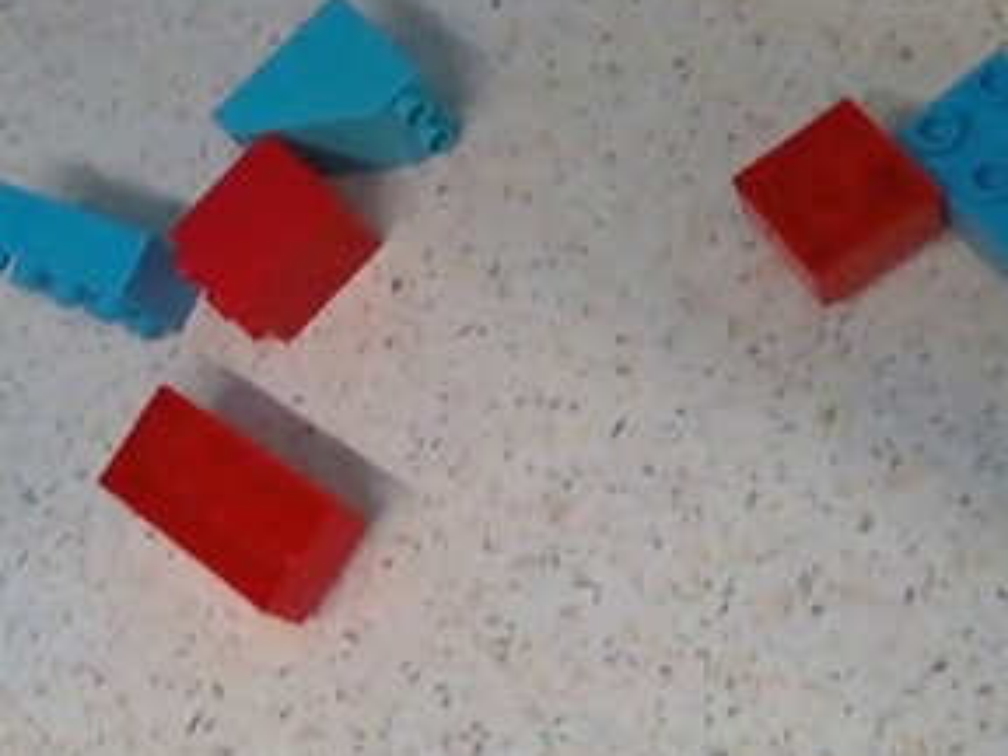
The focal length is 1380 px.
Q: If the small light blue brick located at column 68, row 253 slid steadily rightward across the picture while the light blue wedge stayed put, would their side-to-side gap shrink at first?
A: Yes
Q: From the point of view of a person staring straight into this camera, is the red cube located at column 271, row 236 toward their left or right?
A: Right
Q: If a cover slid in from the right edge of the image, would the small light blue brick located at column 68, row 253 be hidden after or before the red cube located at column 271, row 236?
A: After
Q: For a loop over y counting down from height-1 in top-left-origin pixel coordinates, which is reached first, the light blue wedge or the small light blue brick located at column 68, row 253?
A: The small light blue brick
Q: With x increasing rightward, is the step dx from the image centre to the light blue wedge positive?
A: No
